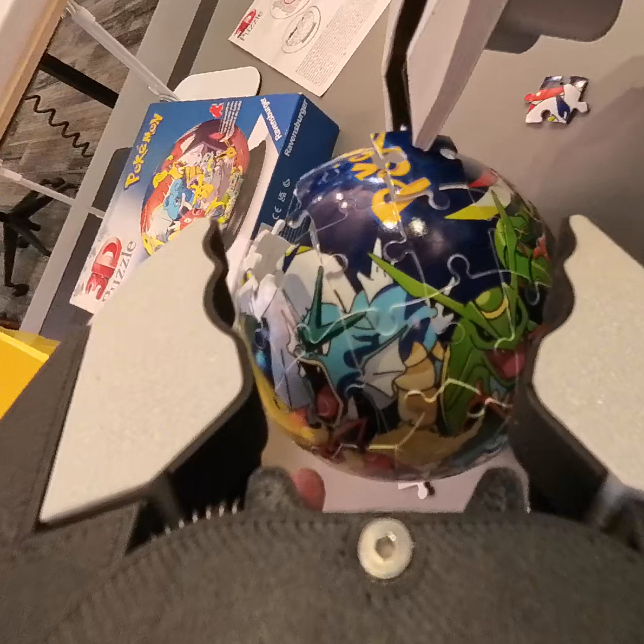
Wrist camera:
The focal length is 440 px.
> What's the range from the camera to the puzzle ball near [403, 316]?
Approx. 11.6 cm.
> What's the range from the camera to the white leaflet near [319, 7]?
Approx. 36.7 cm.
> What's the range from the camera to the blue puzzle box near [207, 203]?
Approx. 32.5 cm.
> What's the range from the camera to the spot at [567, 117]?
Approx. 20.4 cm.
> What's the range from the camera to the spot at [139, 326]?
Approx. 9.1 cm.
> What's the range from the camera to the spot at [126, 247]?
Approx. 37.5 cm.
